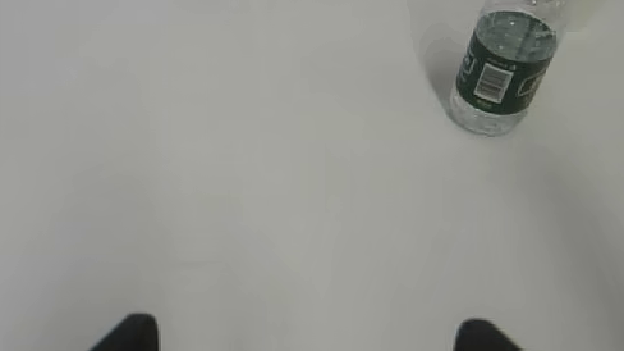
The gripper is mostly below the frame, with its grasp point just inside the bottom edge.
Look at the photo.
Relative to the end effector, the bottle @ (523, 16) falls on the right.
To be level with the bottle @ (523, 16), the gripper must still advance 0.324 m.
